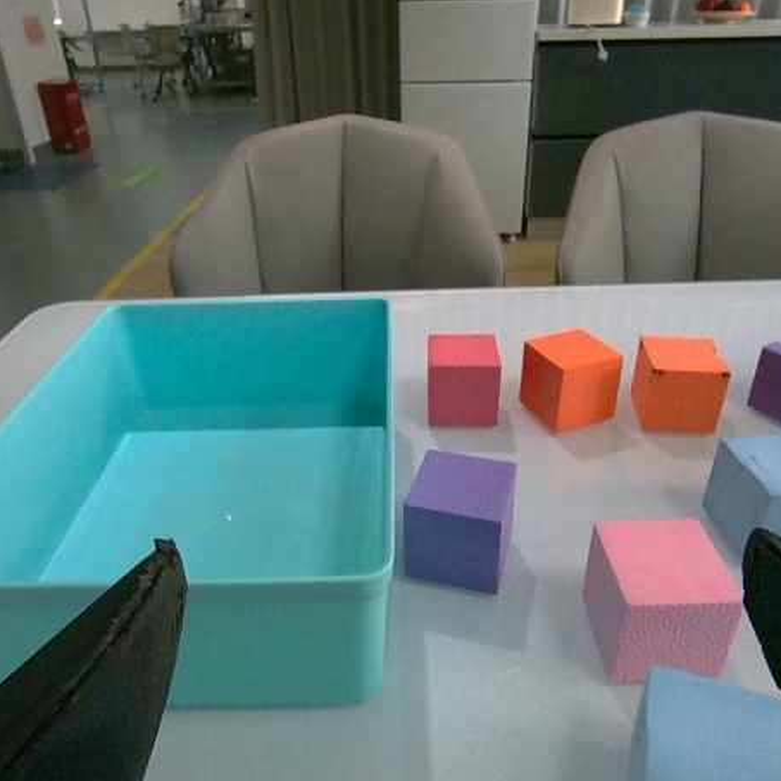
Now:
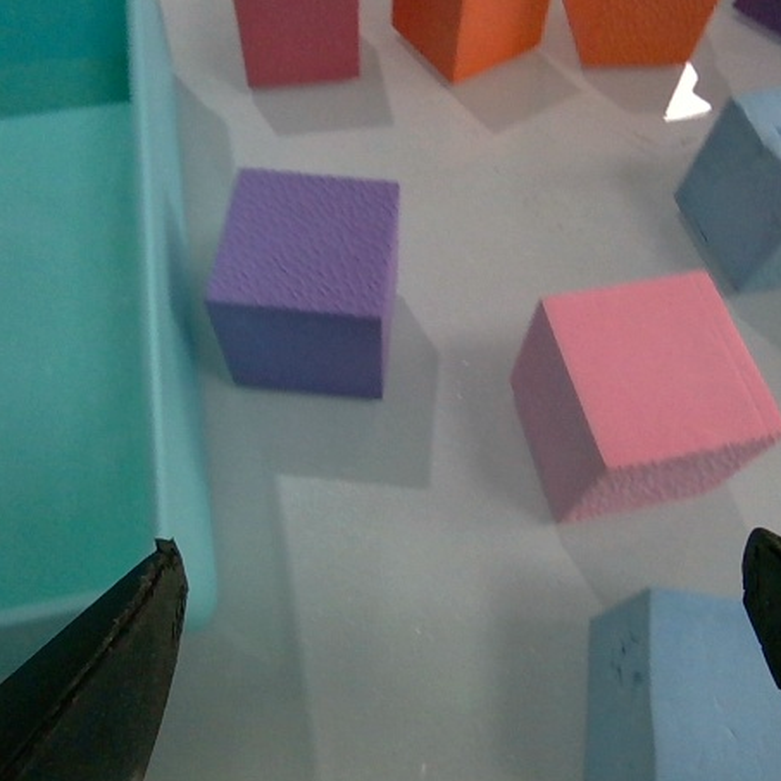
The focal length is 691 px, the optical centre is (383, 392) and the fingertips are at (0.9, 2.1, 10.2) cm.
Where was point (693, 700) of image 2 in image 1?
[673, 721]
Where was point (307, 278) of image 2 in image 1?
[461, 500]
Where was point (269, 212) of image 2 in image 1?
[443, 468]
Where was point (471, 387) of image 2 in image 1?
[557, 598]
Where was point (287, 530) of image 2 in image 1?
[428, 663]
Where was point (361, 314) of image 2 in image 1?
[489, 519]
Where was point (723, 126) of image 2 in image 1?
[719, 456]
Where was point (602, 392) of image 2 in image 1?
[627, 567]
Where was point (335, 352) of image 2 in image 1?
[472, 549]
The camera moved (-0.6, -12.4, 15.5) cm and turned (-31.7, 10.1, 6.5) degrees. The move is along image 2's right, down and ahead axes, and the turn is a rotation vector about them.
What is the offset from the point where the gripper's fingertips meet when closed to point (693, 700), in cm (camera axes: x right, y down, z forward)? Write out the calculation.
In image 1: (673, 721)
Lens distortion: small
Corrected for the turn = (673, 721) rotated by (31.7, -10.1, -6.5) degrees = (529, 287)
Shift in y = 287 − 700 = -413 px
Pixels from centre = 287 − 392 = -105 px
Depth = (focal length × move down − pixels from centre × move ahead) ÷ shift = (691 × (-12.4) − (-105) × 15.5) ÷ (-413) = (-8568.4 − (-1627.5)) ÷ (-413) = -6940.9 ÷ (-413) = 16.8 cm
Right of the camera = (x − centre x) × depth ÷ focal length = (693 − 383) × 16.8 ÷ 691 = 7.5 cm
Down from the camera = (y − centre y) × depth ÷ focal length = (700 − 392) × 16.8 ÷ 691 = 7.5 cm
From the fingertips = (right, down, depth) − fingertips = (7.5, 7.5, 16.8) − (0.9, 2.1, 10.2) = (6.6, 5.4, 6.6) cm
Between the fingers? no
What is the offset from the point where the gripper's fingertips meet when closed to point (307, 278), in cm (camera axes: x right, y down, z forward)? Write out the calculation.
In image 1: (461, 500)
Lens distortion: small
Corrected for the turn = (461, 500) rotated by (31.7, -10.1, -6.5) degrees = (326, 98)
Shift in y = 98 − 278 = -180 px
Pixels from centre = 98 − 392 = -294 px
Depth = (focal length × move down − pixels from centre × move ahead) ÷ shift = (691 × (-12.4) − (-294) × 15.5) ÷ (-180) = (-8568.4 − (-4557)) ÷ (-180) = -4011.4 ÷ (-180) = 22.3 cm
Right of the camera = (x − centre x) × depth ÷ focal length = (307 − 383) × 22.3 ÷ 691 = -2.5 cm
Down from the camera = (y − centre y) × depth ÷ focal length = (278 − 392) × 22.3 ÷ 691 = -3.7 cm
From the fingertips = (right, down, depth) − fingertips = (-2.5, -3.7, 22.3) − (0.9, 2.1, 10.2) = (-3.4, -5.8, 12.1) cm
Between the fingers? no
